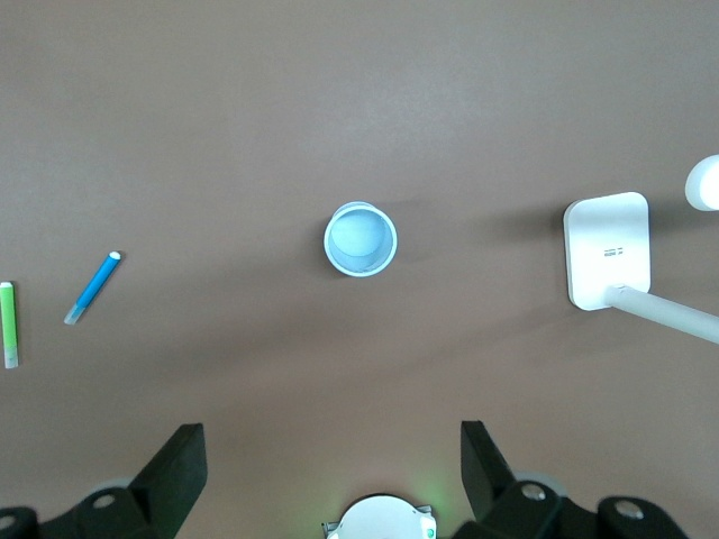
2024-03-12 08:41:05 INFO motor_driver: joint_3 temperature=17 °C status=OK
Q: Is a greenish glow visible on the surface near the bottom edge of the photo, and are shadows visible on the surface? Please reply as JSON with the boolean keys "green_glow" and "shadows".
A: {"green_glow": true, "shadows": true}
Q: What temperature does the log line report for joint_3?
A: The log line reports a temperature of 17 °C for joint_3.
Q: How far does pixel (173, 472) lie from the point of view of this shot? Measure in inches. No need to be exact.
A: 5 inches
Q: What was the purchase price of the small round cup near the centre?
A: The photo cannot show its price.
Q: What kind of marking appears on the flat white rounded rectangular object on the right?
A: It bears a small group of short dark dashes or lines.
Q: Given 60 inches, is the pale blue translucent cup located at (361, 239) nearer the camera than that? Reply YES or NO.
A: YES
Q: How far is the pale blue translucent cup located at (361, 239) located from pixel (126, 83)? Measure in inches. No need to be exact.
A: 15 inches
